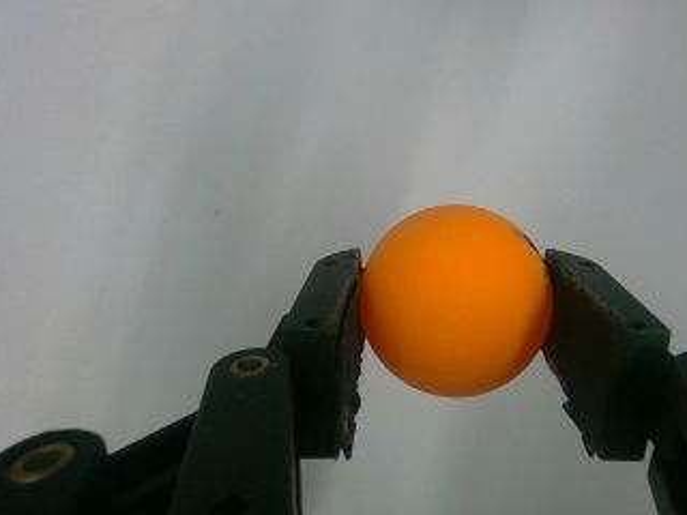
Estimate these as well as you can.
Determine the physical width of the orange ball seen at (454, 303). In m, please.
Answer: roughly 0.034 metres
